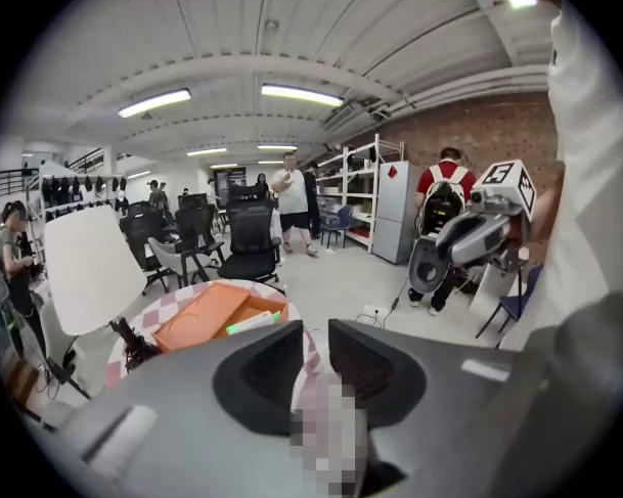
Input: Roughly how far is the container at (194, 317) from point (204, 319) in the actual scene, in feet? If it isn't there, say "skip".
Output: about 0.1 feet
